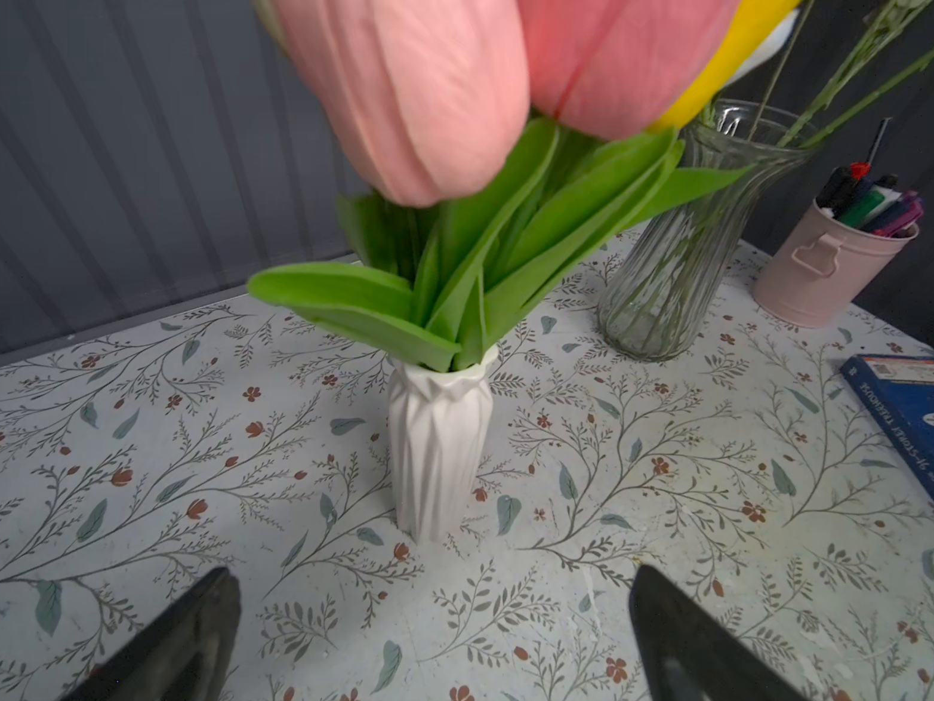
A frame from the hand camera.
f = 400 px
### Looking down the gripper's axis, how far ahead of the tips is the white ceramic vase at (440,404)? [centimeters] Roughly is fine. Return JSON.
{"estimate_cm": 10}

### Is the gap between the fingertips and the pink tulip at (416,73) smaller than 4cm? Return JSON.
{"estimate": false}

